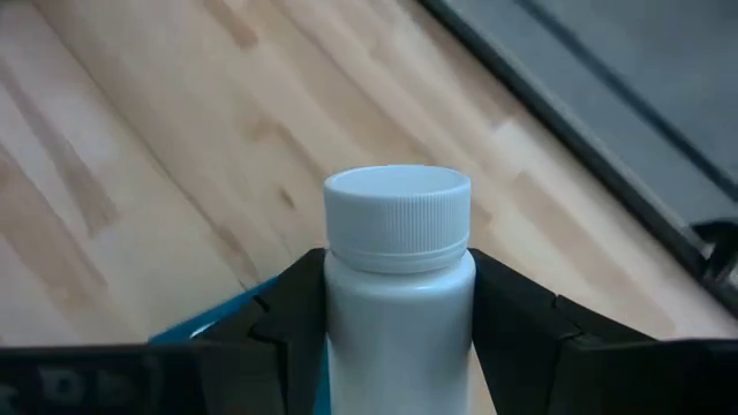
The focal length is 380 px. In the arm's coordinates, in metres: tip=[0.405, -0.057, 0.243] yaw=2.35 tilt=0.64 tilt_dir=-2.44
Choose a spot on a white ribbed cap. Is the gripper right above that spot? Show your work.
White ribbed cap: at (398, 205)
Spot straight below the gripper: (403, 268)
Offset right in the image ≈ -0.006 m
Offset up in the image ≈ 0.008 m
Image right, in the arm's axes = (cos(yaw), sin(yaw)) = (cos(2.35), sin(2.35)) = (-0.703, 0.711)
Image up, in the arm's axes = (-sin(yaw), cos(yaw)) = (-0.711, -0.703)
Move = offset right × image right + offset up × image up = -0.006 × (-0.703, 0.711) + 0.008 × (-0.711, -0.703) = (-0.001, -0.010) m
Target = tip + move = (0.405, -0.057) + (-0.001, -0.010) = (0.404, -0.067) m
Length of the move = √((-0.001)² + (-0.010)²) = 0.010 m
Lined up (within 0.02 m)? 0.010 < 0.02, so yes
